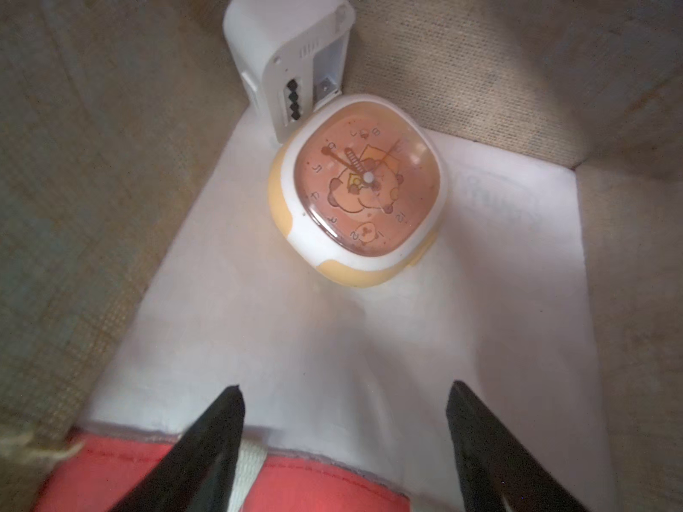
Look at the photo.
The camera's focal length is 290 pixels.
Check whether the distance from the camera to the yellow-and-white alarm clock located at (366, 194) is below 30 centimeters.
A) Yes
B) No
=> A
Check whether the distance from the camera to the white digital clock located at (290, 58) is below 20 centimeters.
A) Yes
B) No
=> A
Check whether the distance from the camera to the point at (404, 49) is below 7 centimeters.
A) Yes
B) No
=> B
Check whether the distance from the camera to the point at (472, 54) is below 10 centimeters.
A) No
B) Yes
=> A
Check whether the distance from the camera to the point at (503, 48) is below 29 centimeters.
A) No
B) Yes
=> B
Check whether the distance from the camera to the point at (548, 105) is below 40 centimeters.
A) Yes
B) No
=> A
